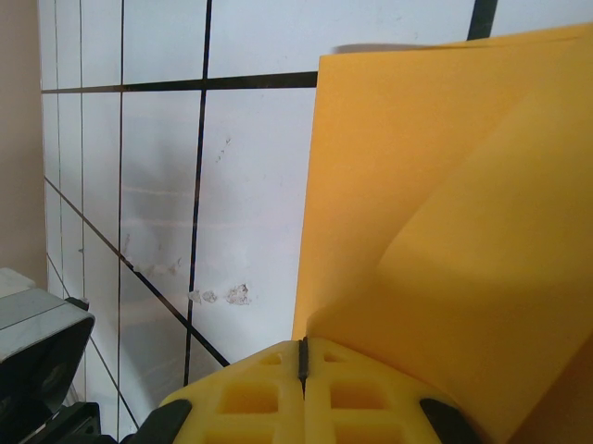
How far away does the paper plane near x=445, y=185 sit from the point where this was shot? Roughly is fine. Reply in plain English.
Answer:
The paper plane near x=445, y=185 has a depth from the camera of 7 centimeters.
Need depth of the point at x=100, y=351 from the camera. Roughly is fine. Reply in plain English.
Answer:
The point at x=100, y=351 lies at roughly 29 centimeters from the camera.
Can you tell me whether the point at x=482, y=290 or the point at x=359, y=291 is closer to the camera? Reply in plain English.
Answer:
Of the point at x=482, y=290 and the point at x=359, y=291, the camera is closer to the point at x=482, y=290.
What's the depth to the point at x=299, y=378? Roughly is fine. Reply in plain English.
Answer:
The point at x=299, y=378 lies at roughly 7 centimeters from the camera.
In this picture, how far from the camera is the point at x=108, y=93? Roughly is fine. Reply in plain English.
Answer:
The point at x=108, y=93 has a depth from the camera of 23 centimeters.
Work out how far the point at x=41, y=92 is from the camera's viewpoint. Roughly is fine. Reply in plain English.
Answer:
The depth of the point at x=41, y=92 is 43 centimeters.
